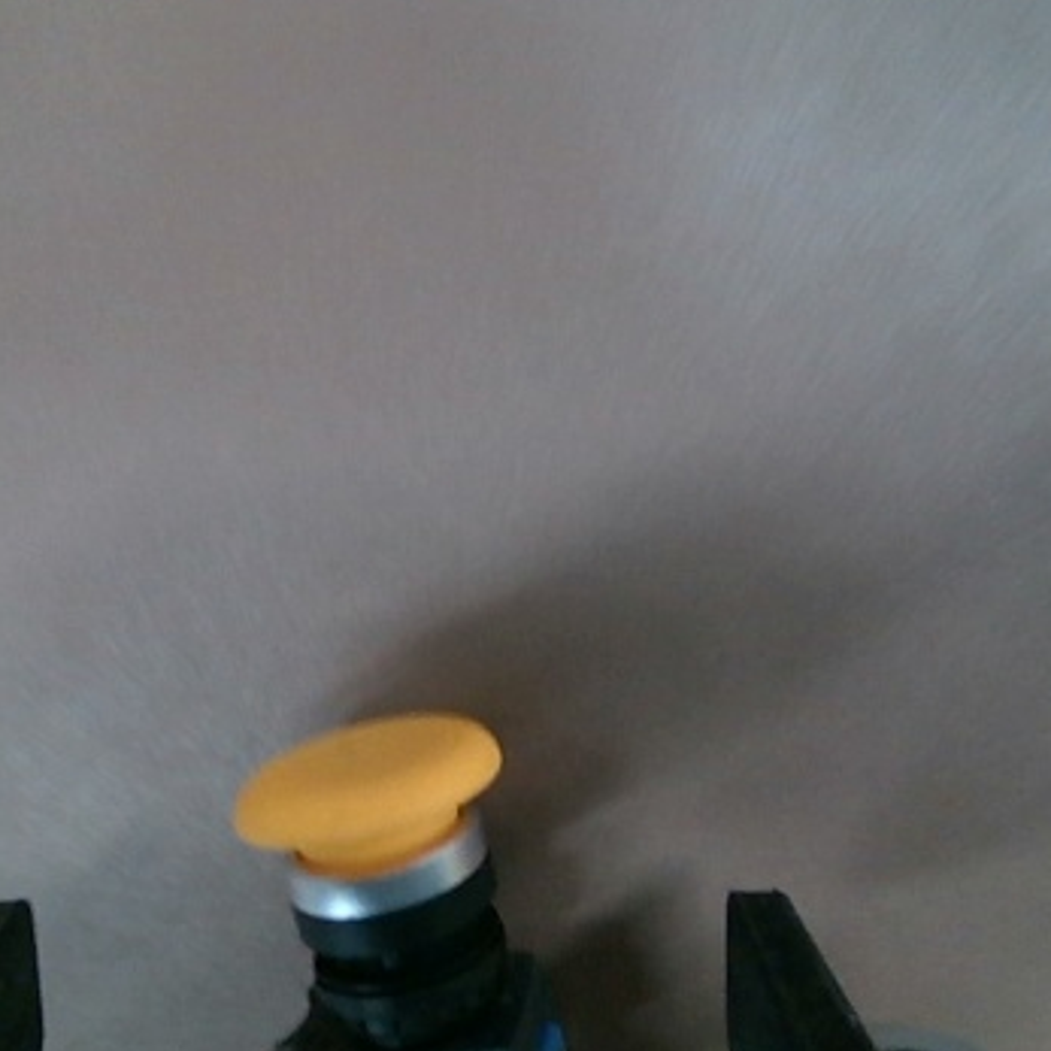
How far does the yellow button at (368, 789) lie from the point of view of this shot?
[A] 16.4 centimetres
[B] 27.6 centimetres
A
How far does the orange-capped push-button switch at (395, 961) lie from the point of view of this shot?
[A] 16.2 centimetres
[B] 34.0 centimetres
A
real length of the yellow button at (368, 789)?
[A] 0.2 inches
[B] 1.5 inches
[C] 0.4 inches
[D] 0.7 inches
B
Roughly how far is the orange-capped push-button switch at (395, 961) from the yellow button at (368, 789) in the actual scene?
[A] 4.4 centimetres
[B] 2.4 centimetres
B
